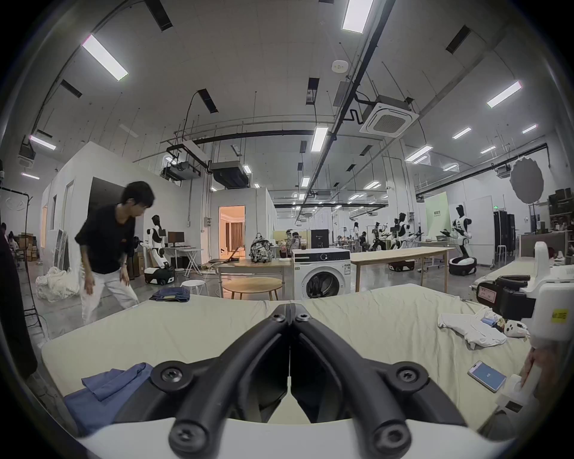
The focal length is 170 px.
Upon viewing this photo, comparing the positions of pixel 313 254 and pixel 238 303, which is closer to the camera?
pixel 238 303

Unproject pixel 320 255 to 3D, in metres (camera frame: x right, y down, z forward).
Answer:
(0.334, 0.251, 1.656)

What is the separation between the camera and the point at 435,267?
11.571 ft

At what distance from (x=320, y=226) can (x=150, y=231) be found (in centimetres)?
745.0

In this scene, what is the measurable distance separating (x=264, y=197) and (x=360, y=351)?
6748 millimetres

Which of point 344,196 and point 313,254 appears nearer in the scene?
point 313,254

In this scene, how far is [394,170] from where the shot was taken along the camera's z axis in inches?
239.86

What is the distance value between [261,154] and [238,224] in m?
3.76

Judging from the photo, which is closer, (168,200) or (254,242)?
(254,242)

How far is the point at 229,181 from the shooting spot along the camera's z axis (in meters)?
6.01

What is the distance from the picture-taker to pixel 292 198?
8.98 meters

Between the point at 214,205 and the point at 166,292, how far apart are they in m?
6.33

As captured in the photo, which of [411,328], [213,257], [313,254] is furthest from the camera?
[213,257]

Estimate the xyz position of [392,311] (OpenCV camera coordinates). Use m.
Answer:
(0.567, 0.440, 0.739)

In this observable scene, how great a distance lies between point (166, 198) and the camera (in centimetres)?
488.0

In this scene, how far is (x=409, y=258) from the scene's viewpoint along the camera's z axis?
5.448 feet

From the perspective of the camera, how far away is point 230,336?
2.008ft

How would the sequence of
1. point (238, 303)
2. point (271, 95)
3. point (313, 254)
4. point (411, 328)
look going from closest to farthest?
point (411, 328) → point (238, 303) → point (313, 254) → point (271, 95)

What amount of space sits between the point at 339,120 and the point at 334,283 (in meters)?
3.65

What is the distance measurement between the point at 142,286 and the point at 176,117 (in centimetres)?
554.5

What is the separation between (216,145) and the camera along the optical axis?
6.12m

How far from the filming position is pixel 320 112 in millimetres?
4989

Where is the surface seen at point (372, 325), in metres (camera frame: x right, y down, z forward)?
(0.394, 0.443, 0.646)
